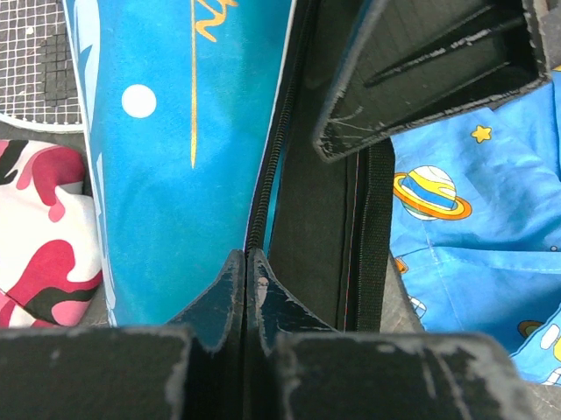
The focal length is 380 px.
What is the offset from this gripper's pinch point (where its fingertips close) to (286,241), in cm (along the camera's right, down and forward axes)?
(1.7, 0.3, 11.9)

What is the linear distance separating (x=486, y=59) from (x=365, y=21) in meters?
0.043

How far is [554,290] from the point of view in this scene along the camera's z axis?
0.253 meters

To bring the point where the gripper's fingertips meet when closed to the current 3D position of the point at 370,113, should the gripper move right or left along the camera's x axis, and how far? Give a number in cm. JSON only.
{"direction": "right", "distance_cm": 4.7}

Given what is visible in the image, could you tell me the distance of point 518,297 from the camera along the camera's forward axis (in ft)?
0.864

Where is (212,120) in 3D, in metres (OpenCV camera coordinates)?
(-0.033, -0.043, 0.180)

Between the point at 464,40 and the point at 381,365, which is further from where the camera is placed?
the point at 464,40

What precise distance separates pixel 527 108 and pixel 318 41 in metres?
0.175

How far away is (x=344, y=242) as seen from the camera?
27.1cm

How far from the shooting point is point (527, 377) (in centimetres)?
24.0

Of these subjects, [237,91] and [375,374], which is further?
[237,91]

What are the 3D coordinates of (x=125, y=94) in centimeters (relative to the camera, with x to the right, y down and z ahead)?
(-7.3, -5.5, 17.3)

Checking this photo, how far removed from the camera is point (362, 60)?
0.134 metres

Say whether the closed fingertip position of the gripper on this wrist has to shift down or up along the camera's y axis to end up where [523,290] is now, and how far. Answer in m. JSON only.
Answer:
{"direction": "down", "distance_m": 0.034}

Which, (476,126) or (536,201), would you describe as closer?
(536,201)

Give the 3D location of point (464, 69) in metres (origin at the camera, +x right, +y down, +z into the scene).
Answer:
(0.063, -0.048, 0.135)

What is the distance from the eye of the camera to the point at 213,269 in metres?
0.170

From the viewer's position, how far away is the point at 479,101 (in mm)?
132

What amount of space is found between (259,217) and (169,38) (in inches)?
3.88

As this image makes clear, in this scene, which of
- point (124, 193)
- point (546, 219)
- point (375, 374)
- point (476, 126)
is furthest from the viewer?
point (476, 126)

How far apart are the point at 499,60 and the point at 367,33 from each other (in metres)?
0.045

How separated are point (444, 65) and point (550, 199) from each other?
16.0 cm

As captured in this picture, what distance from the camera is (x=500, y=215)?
0.262 m

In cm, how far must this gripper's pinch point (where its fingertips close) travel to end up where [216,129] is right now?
6.8

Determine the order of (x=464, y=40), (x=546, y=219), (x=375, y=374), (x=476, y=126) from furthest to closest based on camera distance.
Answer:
(x=476, y=126) > (x=546, y=219) > (x=464, y=40) > (x=375, y=374)

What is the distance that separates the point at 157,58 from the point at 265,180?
0.265 feet

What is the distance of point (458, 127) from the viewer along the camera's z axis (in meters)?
0.277
